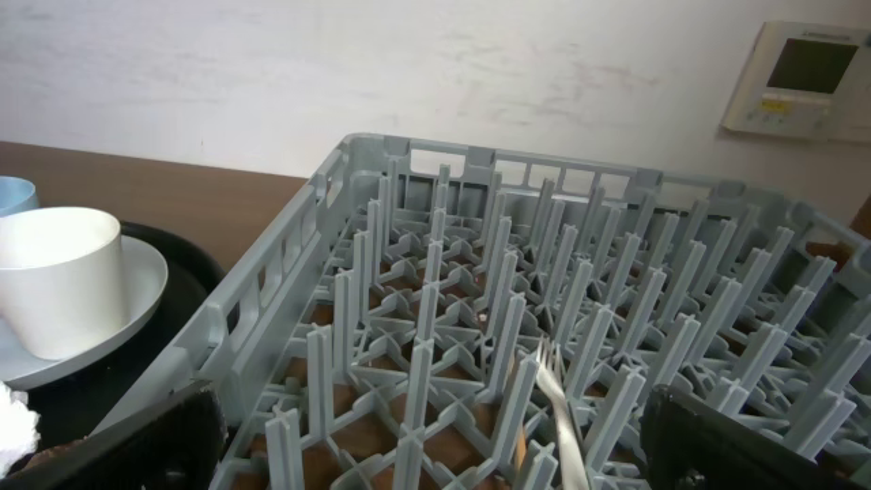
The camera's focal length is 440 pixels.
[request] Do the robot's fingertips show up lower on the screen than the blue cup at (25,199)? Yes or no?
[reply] yes
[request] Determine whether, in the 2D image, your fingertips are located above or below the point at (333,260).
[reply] below
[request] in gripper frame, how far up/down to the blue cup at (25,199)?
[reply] 2.8cm down
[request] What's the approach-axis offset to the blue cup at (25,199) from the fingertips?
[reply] 21.7cm
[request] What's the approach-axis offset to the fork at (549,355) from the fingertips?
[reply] 19.6cm
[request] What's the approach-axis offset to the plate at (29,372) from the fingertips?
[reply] 13.5cm
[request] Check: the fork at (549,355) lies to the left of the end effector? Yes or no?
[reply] no
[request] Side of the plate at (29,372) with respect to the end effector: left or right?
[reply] left
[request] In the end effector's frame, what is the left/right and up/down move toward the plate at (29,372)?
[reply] 24.5cm to the left, then 11.0cm down
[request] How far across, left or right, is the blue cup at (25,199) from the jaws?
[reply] 28.6cm to the left
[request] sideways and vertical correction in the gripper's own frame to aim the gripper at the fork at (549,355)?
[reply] 8.7cm to the right, then 14.4cm down
